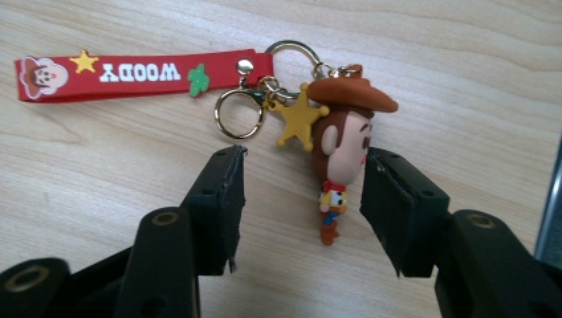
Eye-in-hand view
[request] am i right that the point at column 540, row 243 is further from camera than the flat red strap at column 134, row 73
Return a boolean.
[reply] true
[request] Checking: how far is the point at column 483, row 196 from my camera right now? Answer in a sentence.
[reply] The point at column 483, row 196 sits 146 millimetres from the camera.
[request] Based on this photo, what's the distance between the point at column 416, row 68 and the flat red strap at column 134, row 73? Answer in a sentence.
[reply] A string stretched from the point at column 416, row 68 to the flat red strap at column 134, row 73 would measure 135 millimetres.
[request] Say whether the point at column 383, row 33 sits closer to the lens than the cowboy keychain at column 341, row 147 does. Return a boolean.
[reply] false
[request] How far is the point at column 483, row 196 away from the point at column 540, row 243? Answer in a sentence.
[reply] The straight-line distance between the point at column 483, row 196 and the point at column 540, row 243 is 38 millimetres.
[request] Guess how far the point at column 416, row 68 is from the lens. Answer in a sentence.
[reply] Measured from the camera, the point at column 416, row 68 is 146 millimetres away.
